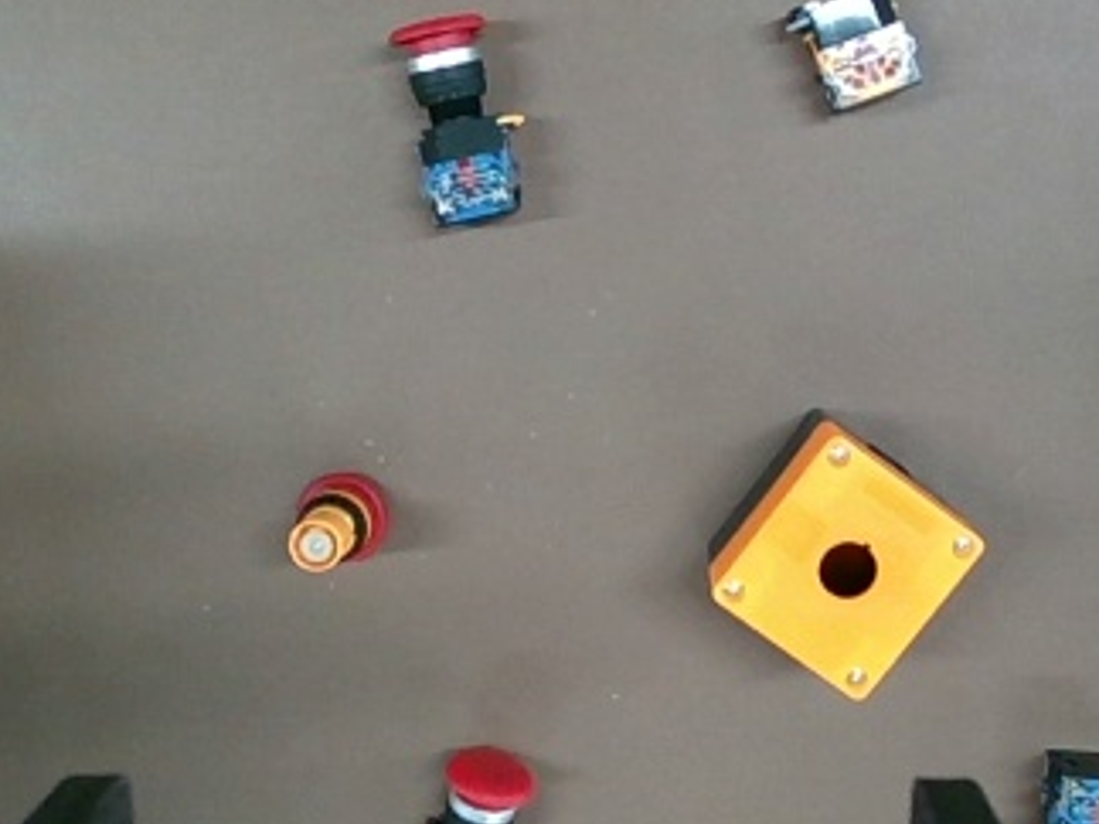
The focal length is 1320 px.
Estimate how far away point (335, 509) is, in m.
0.524
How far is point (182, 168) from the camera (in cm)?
53.5
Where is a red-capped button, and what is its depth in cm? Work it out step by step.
Pixel: (491, 781)
Endpoints: (447, 779), (535, 779)
Apparent size = 535 - 447 = 88 px
True size ~ 3.7 cm
Depth = focal length * true size / apparent size = 1320 * 3.7 / 88 = 55.5 cm
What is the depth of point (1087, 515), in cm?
54.8
